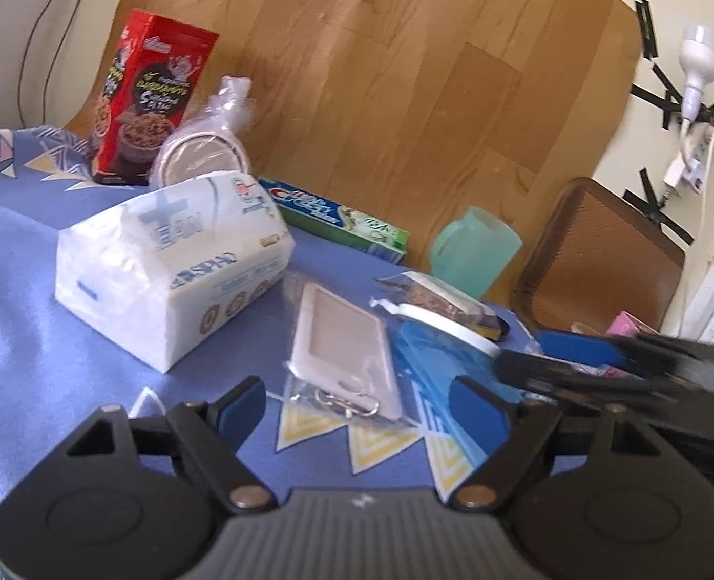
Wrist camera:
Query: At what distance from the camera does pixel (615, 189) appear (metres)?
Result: 0.498m
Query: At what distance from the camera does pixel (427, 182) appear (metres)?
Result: 0.504m
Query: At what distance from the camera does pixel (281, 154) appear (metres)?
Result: 0.486m
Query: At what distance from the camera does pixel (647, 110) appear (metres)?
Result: 0.437m
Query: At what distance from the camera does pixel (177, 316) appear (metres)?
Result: 0.155m
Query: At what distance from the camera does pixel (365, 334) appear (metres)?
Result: 0.252m
